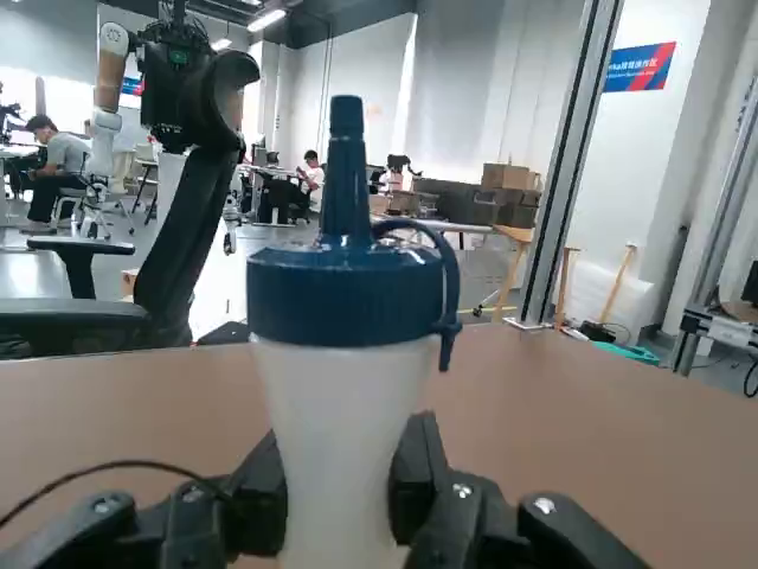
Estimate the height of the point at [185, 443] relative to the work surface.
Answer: about 0 mm
